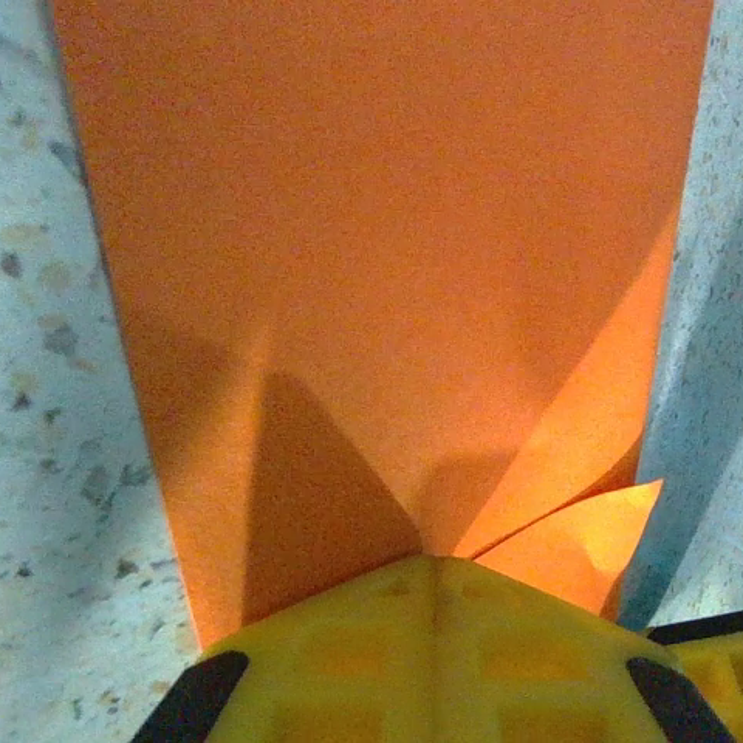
Seen from the wrist camera, the orange paper sheet near (389,217) sits off the gripper axis vertically, at 56 mm up.
In the gripper's forward direction, the gap from the tips to the orange paper sheet near (389,217) measures 6 mm.
The left/right gap between the gripper fingers and the orange paper sheet near (389,217) measures 6 mm left.
